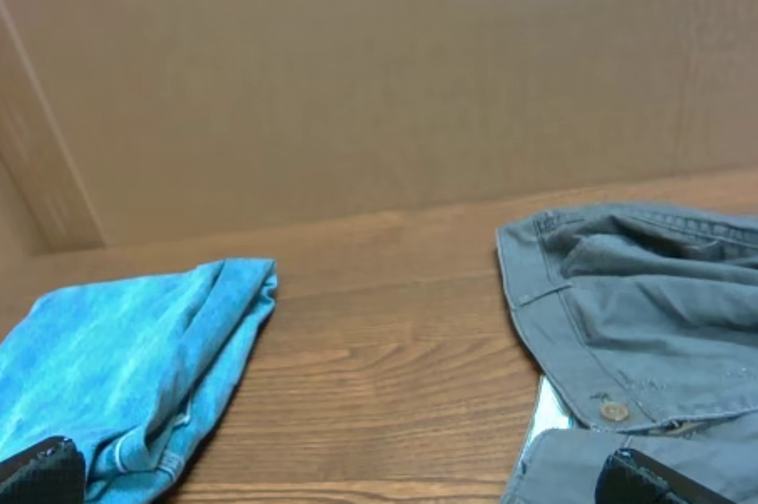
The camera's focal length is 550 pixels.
- left or right of the jaws: the blue denim at (111, 374)
= left
- how far in front of the tool tip is the blue denim at (111, 374), along the approach
(Unit: meters) Just the number.
= 0.238
- You're trying to reach the grey shorts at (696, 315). Move left or right?
= right
- Along the gripper's pointing direction, would the grey shorts lie beyond a 0.1 metres advance? True or false?
= true
